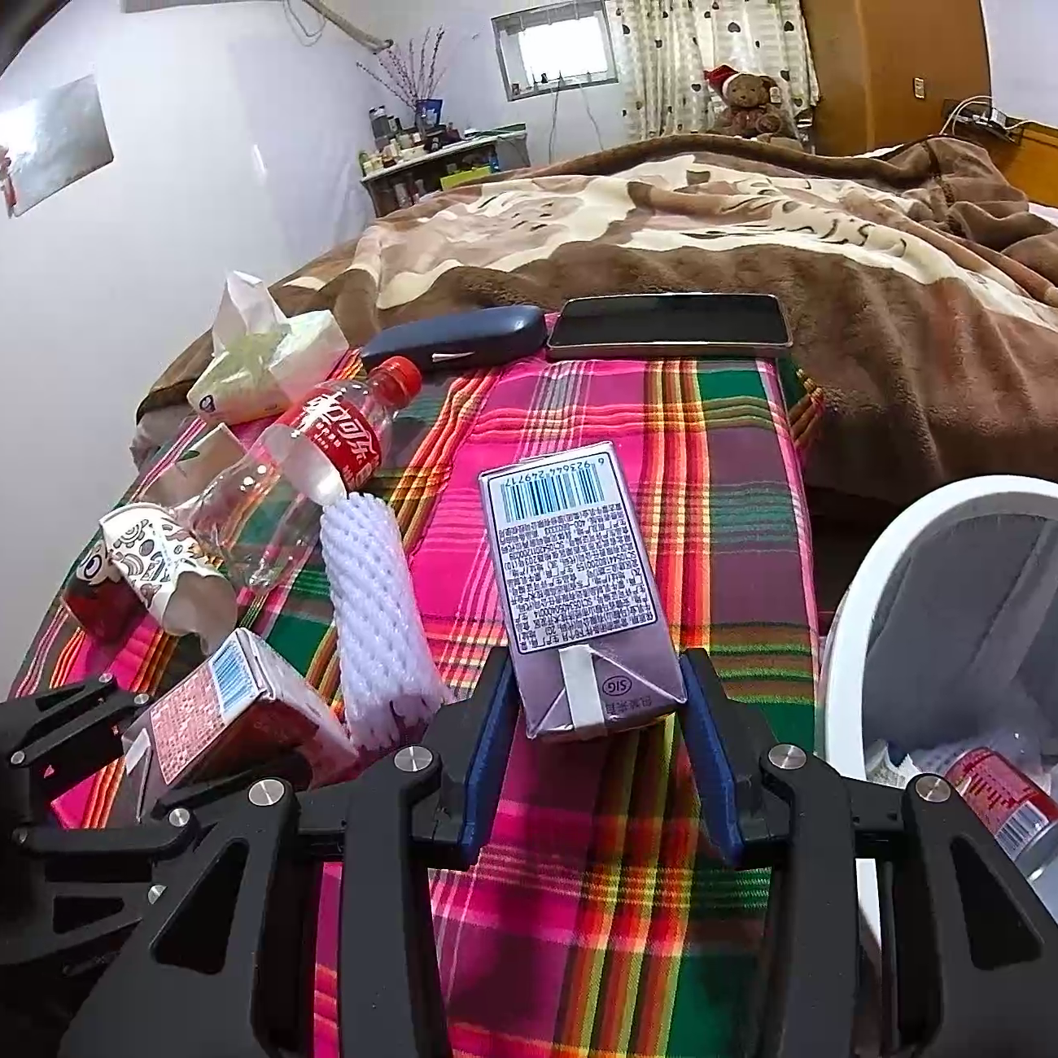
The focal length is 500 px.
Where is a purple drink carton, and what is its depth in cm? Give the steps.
Position in the image: (572, 562)
Endpoints: (502, 609), (653, 577)
Size in the image = √((653 - 502)² + (609 - 577)²) = 154 px
Actual size ≈ 3.5 cm
Distance = focal length × actual size / size in the image = 500 × 3.5 / 154 = 11.4 cm
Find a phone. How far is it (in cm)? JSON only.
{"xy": [670, 326], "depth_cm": 29.7}
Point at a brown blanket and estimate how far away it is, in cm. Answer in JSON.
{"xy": [889, 269], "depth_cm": 43.8}
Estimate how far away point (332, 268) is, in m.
0.730
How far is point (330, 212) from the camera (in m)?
1.603
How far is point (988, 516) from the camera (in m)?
0.176
